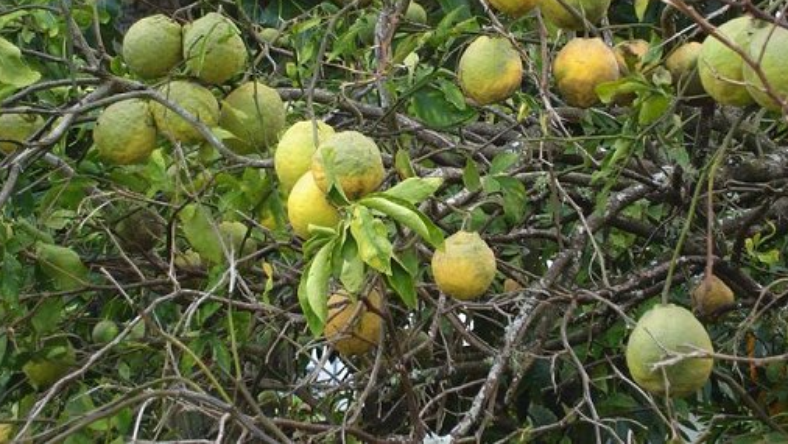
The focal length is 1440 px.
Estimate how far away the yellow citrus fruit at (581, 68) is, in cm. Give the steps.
Opposite edges: (584, 37), (584, 107)
Real size: about 10.3 cm
Size in the image = 107 - 37 = 70 px
Distance from the camera = focal length * real size / size in the image = 1440 * 10.3 / 70 = 211.9 cm
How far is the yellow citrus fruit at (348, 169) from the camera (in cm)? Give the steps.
Opposite edges: (311, 165), (384, 165)
Real size: about 8.4 cm
Size in the image = 384 - 311 = 73 px
Distance from the camera = focal length * real size / size in the image = 1440 * 8.4 / 73 = 165.7 cm
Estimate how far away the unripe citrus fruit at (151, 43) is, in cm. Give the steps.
Opposite edges: (151, 15), (151, 80)
Real size: about 9.7 cm
Size in the image = 80 - 15 = 65 px
Distance from the camera = focal length * real size / size in the image = 1440 * 9.7 / 65 = 214.9 cm
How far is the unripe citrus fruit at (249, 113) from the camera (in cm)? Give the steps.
Opposite edges: (253, 81), (253, 153)
Real size: about 10.9 cm
Size in the image = 153 - 81 = 72 px
Distance from the camera = focal length * real size / size in the image = 1440 * 10.9 / 72 = 218.0 cm
